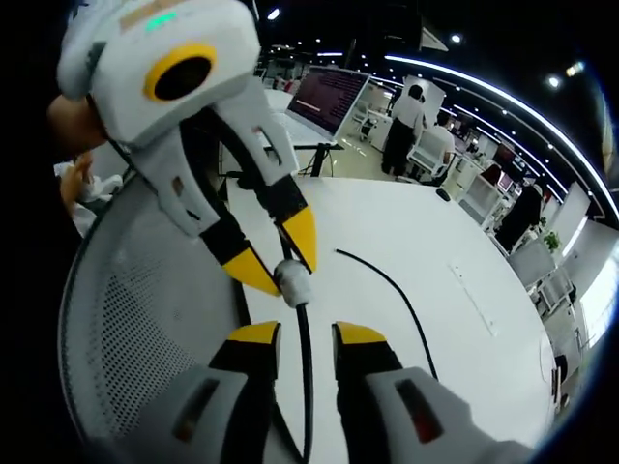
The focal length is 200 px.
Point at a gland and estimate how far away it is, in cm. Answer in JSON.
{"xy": [293, 283], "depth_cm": 12.4}
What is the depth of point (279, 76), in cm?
421.1
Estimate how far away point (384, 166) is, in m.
3.360
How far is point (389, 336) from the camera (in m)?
0.322
